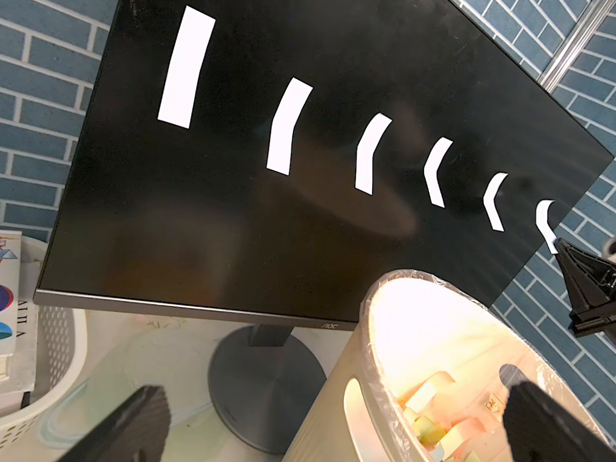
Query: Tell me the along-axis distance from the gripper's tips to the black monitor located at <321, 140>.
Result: 24.6 centimetres
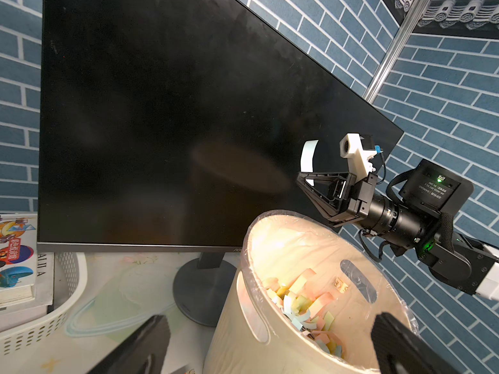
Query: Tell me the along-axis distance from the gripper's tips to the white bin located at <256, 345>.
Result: 8.8 centimetres
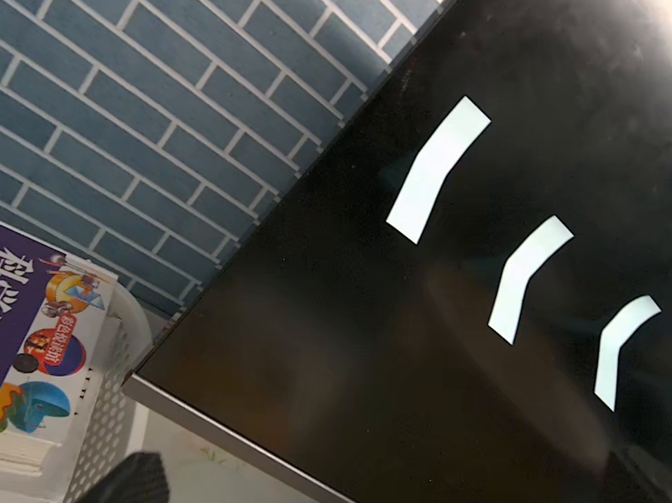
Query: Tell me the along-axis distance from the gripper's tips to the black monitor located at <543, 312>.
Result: 16.8 centimetres
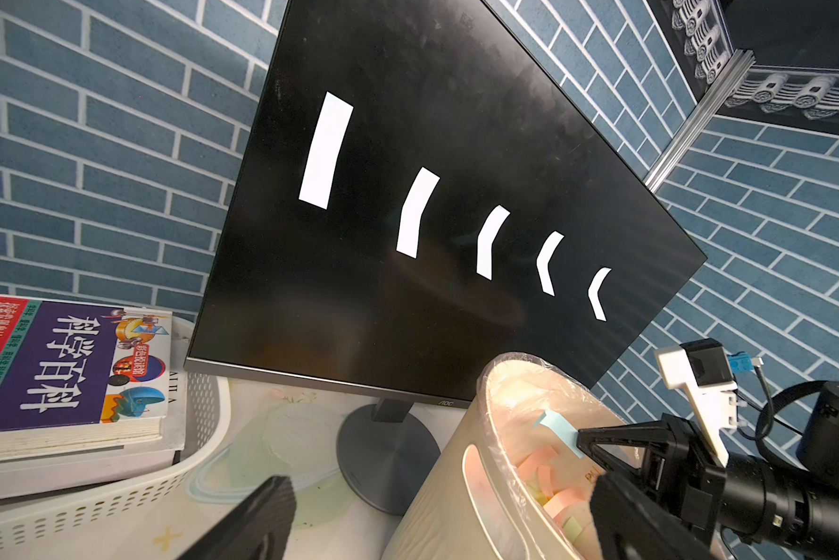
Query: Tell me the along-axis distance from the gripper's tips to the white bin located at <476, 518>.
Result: 9.4 centimetres
